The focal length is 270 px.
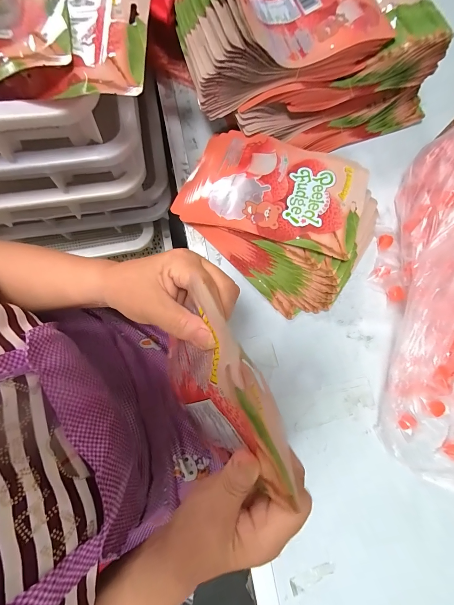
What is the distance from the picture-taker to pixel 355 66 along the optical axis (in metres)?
0.372

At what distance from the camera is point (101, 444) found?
0.231 meters

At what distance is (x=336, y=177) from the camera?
376 mm

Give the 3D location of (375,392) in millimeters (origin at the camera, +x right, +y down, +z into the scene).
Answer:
(202, 121, 367)

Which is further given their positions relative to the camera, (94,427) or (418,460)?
(418,460)

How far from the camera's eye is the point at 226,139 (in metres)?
0.413

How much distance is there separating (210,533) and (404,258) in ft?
1.305

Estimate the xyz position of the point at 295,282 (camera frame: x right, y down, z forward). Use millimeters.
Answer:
(94, -27, 373)

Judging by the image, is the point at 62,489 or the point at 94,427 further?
the point at 94,427

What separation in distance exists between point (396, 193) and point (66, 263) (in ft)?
1.612

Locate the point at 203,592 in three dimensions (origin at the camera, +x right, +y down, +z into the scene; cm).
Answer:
(-7.6, 92.1, 85.9)

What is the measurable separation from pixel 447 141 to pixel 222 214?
0.321m

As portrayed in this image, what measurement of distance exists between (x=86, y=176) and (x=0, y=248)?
15.7 centimetres

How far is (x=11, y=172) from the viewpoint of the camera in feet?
1.030

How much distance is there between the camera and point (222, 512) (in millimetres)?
178

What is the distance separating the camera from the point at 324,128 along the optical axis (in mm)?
425

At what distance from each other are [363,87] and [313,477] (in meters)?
0.537

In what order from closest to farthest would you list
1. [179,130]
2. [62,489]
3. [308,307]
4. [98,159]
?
[62,489] < [98,159] < [308,307] < [179,130]

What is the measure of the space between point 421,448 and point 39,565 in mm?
414

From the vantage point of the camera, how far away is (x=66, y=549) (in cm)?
19.2

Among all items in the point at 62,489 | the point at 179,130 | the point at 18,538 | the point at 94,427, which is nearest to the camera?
the point at 18,538

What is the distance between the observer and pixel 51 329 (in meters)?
0.242

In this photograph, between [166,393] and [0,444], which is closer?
[0,444]
